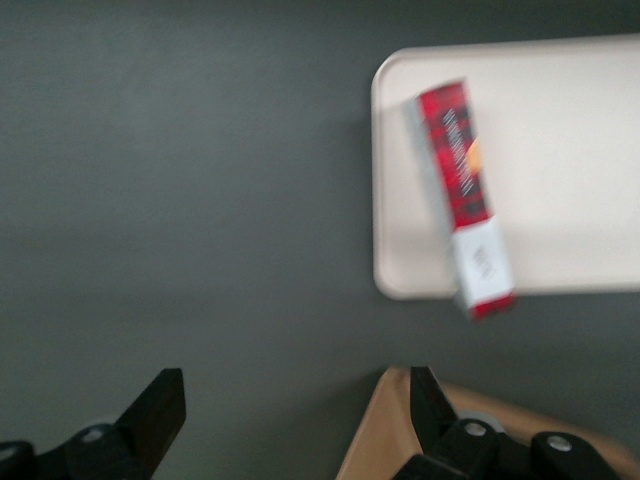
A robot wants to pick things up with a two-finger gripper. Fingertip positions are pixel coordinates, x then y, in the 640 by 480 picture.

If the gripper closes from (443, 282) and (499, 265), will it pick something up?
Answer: No

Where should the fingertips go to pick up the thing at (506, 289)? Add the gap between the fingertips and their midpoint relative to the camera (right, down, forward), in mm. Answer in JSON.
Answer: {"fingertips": [[435, 223], [496, 201]], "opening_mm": 61, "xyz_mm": [140, -32, 379]}

